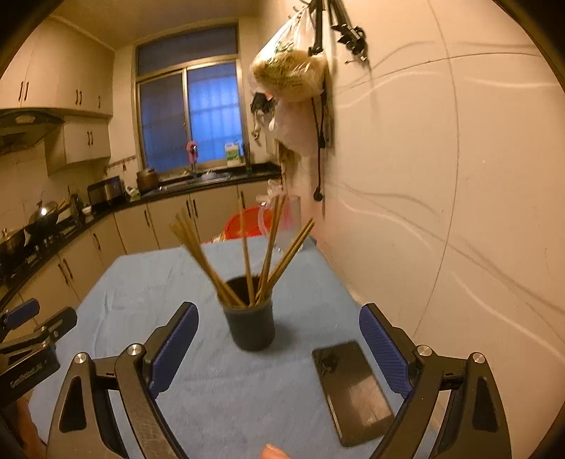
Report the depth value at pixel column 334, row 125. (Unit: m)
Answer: 0.58m.
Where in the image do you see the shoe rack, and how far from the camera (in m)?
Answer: I can't tell, because I don't see any shoe rack.
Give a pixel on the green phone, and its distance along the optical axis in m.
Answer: I don't see a green phone.
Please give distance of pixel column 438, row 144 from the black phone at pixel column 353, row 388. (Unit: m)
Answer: Best guess: 0.38m.
